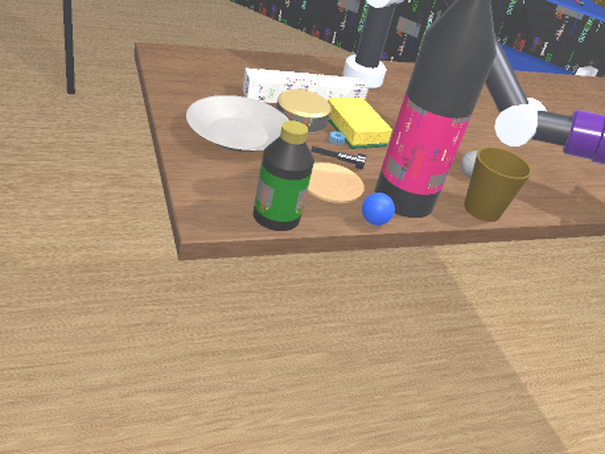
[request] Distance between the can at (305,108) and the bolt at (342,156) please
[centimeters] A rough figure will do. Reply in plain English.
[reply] Measured point to point, the can at (305,108) and the bolt at (342,156) are 11 cm apart.
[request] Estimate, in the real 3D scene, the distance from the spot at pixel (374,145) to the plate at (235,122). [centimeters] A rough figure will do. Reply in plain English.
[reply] The real-world distance between the spot at pixel (374,145) and the plate at (235,122) is approximately 22 cm.
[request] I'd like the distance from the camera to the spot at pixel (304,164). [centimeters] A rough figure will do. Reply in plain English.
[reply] The camera sees the spot at pixel (304,164) at a depth of 70 cm.
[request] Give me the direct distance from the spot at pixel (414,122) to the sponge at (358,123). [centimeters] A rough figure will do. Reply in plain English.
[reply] The distance from the spot at pixel (414,122) to the sponge at (358,123) is 20 cm.
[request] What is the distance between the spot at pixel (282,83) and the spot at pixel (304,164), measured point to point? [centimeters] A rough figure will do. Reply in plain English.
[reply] The 3D distance between the spot at pixel (282,83) and the spot at pixel (304,164) comes to 33 cm.
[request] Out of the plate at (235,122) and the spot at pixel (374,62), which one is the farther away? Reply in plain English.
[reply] For the plate at (235,122) versus the spot at pixel (374,62), the deeper object is the spot at pixel (374,62).
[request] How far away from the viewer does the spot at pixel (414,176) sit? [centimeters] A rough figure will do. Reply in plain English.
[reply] The image puts the spot at pixel (414,176) at a depth of 79 cm.
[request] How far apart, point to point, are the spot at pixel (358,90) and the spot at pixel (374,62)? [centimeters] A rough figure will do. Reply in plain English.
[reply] The actual distance between the spot at pixel (358,90) and the spot at pixel (374,62) is close to 11 cm.
